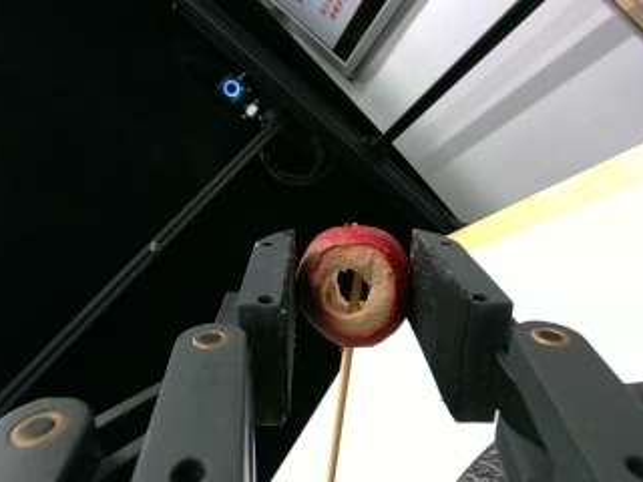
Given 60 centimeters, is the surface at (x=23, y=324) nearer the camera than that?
nope
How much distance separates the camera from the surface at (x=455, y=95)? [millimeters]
1584 millimeters.
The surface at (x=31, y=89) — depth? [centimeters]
About 123.3 centimeters.
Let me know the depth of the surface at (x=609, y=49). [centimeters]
Roughly 124.2 centimeters from the viewpoint.
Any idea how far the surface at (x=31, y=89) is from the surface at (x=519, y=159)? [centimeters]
The distance is about 160.3 centimeters.
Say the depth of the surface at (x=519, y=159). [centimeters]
I'd estimate 159.7 centimeters.
